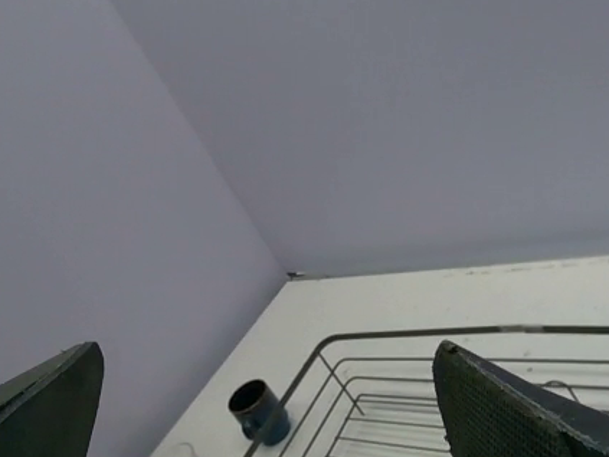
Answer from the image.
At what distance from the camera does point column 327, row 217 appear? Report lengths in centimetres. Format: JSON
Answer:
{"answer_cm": 105.2}
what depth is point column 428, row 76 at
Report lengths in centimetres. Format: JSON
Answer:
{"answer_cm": 78.5}
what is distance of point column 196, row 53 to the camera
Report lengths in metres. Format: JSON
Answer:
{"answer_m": 0.965}
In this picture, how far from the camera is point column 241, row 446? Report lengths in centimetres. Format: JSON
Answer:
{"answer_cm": 81.0}
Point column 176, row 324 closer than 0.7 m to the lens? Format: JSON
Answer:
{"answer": false}
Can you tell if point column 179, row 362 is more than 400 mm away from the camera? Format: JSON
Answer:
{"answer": true}
